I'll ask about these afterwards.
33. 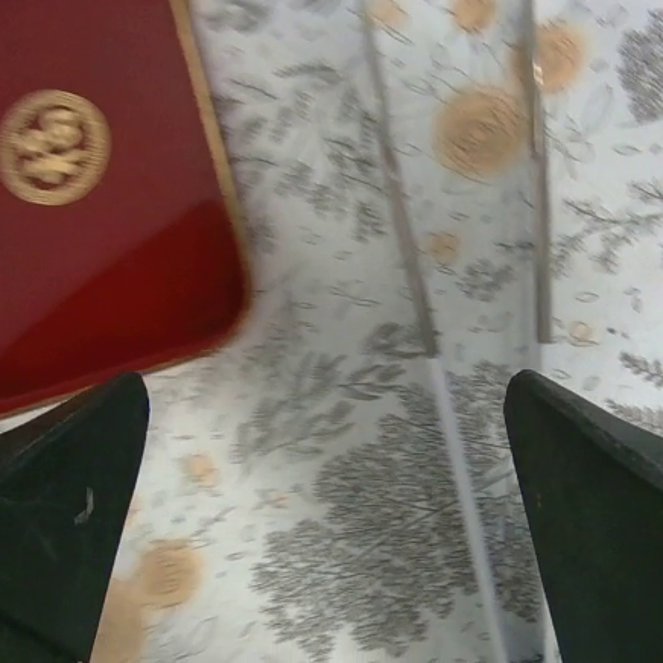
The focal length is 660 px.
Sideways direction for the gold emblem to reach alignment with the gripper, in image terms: right.
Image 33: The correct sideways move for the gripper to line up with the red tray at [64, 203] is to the left.
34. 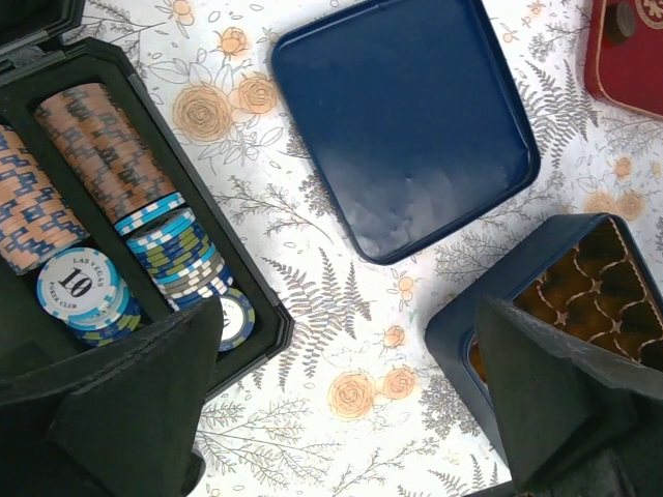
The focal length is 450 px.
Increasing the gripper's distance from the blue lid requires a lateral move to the left.
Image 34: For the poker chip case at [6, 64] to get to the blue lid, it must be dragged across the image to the right.
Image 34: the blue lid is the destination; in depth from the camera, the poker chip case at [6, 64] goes farther
